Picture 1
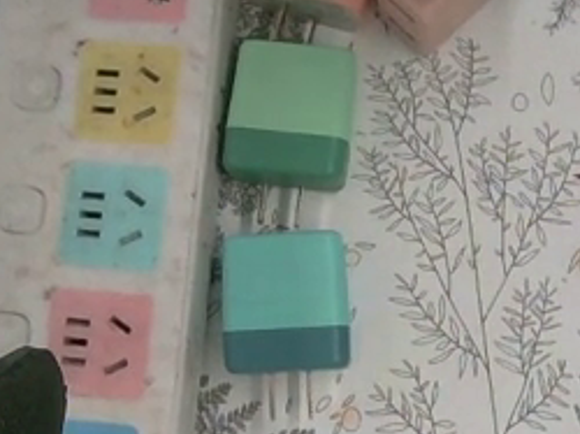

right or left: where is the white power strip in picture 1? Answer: left
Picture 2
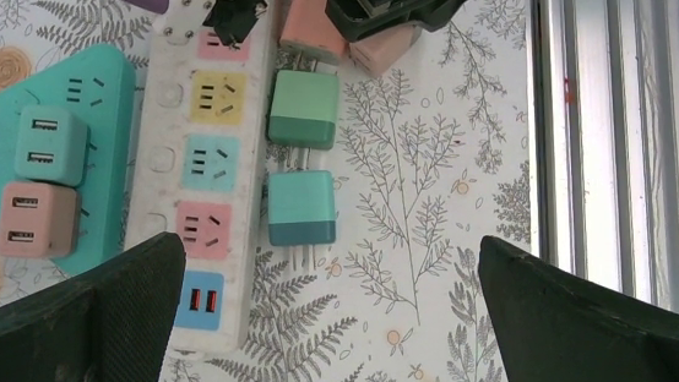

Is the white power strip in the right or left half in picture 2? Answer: left
